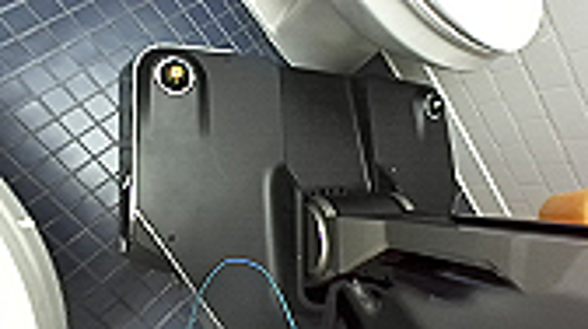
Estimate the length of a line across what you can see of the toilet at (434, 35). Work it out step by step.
Real span ≈ 54.7 cm
Edge pixels: (271, 35), (530, 35)
Apparent span = 530 − 271 = 259 px
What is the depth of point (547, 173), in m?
0.893
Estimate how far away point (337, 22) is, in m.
0.667
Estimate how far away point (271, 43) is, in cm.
83.3
